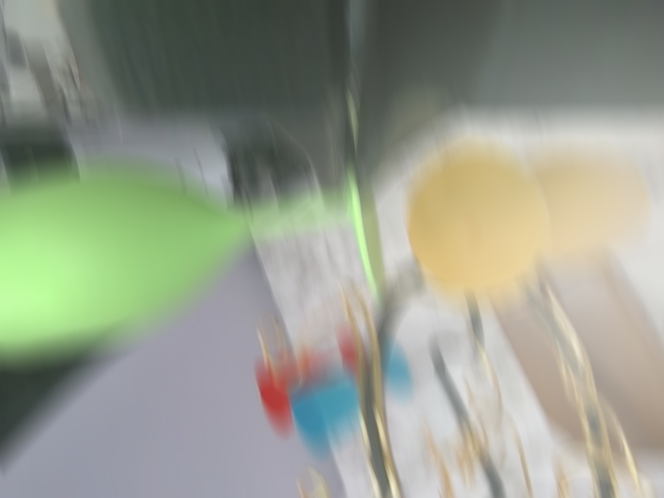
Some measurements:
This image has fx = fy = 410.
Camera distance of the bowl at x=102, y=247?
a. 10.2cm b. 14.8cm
b
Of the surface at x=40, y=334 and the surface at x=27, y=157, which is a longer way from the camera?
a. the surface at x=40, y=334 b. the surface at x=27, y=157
b
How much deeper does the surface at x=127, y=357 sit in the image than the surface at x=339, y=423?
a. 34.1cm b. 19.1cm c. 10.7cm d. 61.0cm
b
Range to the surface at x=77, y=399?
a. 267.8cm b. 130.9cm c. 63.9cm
c
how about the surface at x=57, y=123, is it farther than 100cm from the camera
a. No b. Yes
a
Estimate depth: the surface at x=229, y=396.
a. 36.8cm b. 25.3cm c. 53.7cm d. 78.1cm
d
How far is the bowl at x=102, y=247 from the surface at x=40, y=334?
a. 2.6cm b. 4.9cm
b
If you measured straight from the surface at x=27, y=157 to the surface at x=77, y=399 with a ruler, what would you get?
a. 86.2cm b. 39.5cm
b
